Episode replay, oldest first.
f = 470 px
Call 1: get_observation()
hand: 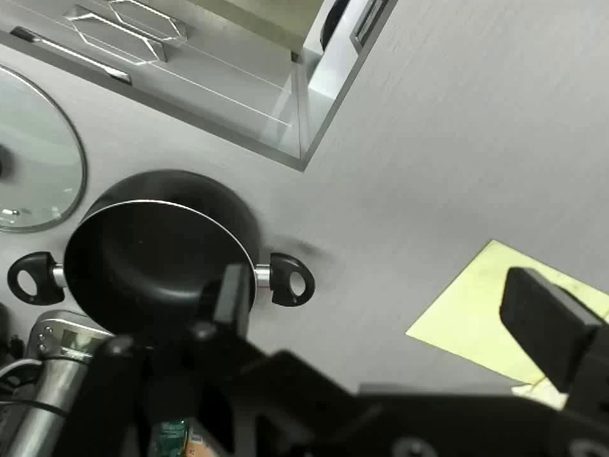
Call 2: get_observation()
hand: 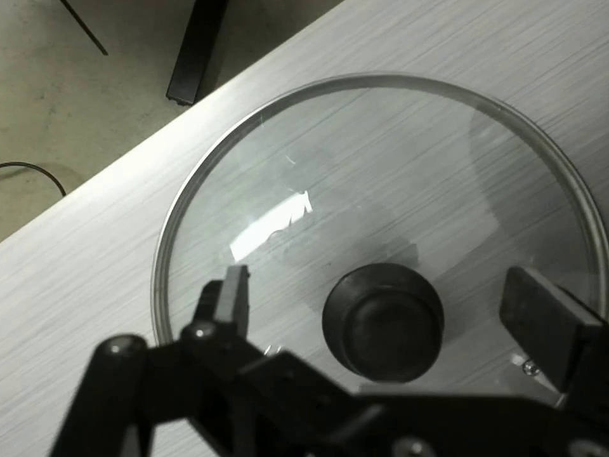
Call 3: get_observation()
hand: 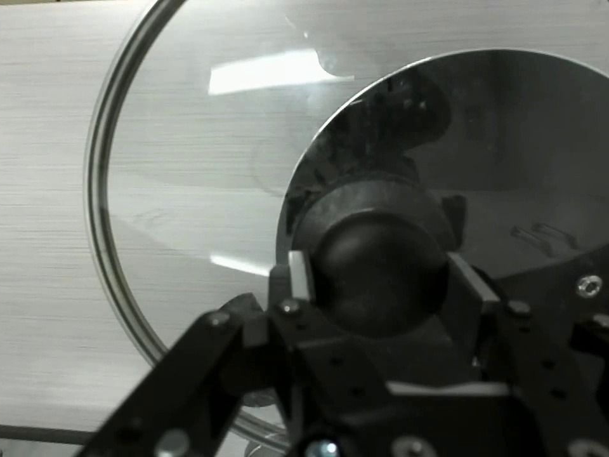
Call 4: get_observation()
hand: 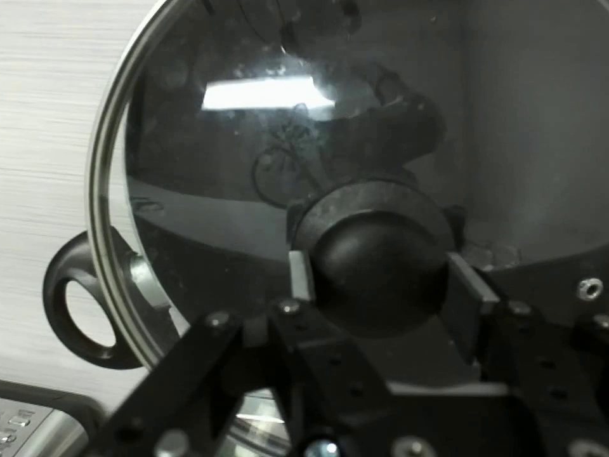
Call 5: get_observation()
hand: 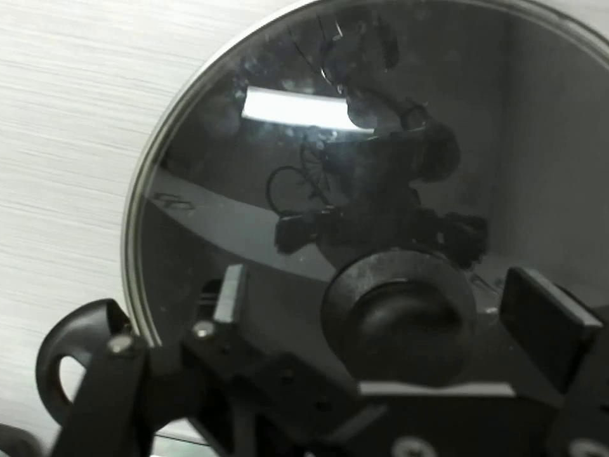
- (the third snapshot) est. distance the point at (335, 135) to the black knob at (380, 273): 0.070 meters
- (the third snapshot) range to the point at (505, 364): 0.106 meters
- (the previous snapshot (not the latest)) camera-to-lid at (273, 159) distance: 0.185 meters
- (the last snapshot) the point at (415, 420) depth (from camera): 0.086 meters
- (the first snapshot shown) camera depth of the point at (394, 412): 0.085 meters
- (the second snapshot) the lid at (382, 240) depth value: 0.262 meters
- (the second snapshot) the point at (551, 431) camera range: 0.080 meters
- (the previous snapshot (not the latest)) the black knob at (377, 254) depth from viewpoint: 0.151 meters
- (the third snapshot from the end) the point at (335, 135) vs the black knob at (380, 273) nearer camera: The black knob at (380, 273)
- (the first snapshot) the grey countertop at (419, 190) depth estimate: 0.636 meters
